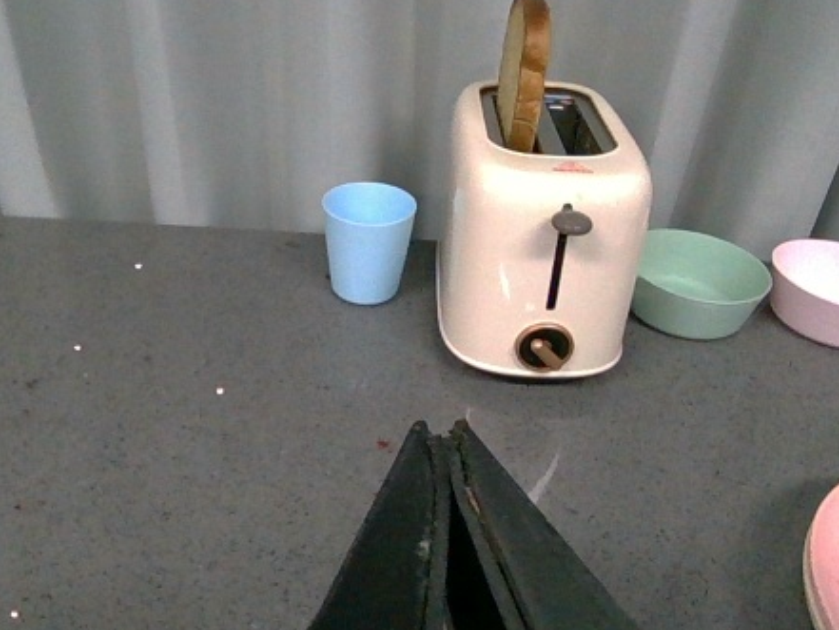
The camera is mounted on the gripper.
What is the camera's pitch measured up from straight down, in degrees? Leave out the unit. 57
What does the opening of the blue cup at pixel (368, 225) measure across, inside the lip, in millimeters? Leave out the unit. 72
